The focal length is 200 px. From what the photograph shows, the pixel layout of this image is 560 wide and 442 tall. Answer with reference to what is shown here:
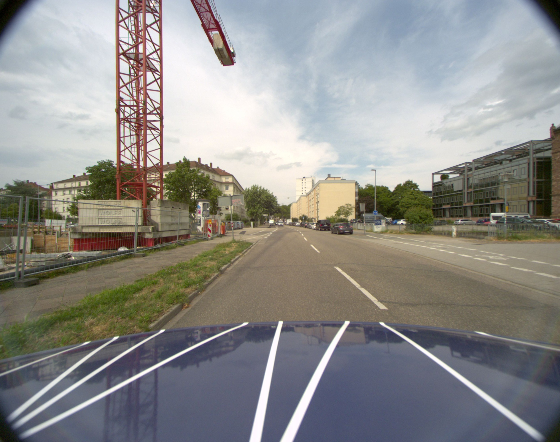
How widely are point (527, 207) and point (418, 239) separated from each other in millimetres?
44863

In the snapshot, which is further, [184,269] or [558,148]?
[558,148]

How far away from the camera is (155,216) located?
509 inches

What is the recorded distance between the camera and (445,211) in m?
60.8

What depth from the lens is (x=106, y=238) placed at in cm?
1296

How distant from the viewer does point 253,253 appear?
33.3 feet

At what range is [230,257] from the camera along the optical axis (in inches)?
330

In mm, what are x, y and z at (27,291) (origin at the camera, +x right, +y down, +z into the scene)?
(-5523, 1474, 4281)

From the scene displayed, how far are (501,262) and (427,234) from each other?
604 inches

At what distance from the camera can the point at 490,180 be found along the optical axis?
46.7m

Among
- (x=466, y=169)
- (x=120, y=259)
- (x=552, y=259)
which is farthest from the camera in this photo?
(x=466, y=169)

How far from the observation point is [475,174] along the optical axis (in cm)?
4991

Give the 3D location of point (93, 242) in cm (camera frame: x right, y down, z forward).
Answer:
(-1218, 125, 1273)

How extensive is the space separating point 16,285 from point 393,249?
1333 cm

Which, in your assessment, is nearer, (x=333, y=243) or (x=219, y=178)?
(x=333, y=243)

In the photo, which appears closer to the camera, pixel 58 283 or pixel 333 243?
pixel 58 283

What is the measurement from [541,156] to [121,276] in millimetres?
66249

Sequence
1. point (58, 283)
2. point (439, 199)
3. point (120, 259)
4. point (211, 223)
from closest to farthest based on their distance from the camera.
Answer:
point (58, 283) → point (120, 259) → point (211, 223) → point (439, 199)

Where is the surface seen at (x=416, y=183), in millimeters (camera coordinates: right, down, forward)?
(47506, -14026, 68988)

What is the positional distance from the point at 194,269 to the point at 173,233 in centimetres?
947

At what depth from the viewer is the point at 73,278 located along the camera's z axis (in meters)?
5.39

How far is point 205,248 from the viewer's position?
36.6 ft

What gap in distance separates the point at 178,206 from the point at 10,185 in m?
114
